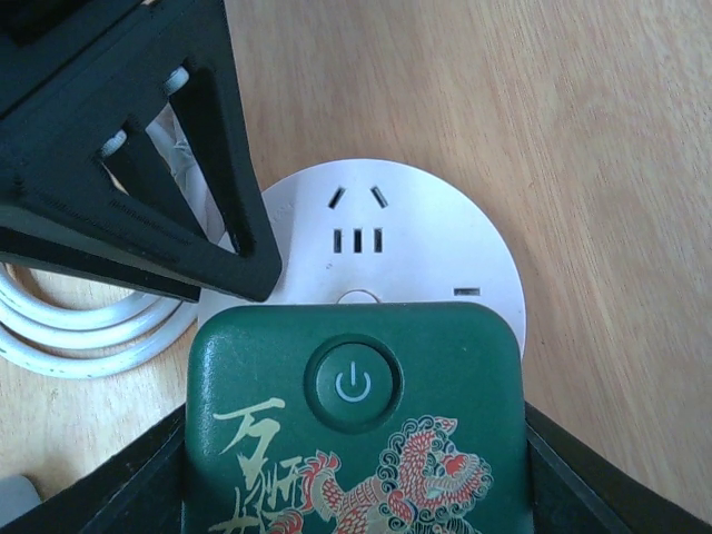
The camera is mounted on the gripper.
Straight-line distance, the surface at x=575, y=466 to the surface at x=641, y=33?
Close to 187 mm.
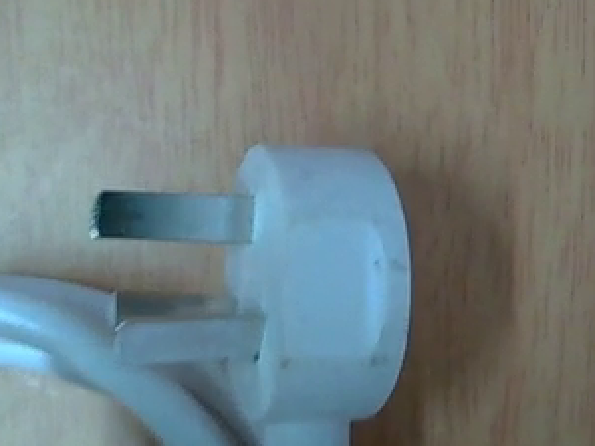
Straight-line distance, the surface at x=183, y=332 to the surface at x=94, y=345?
Close to 24 mm.
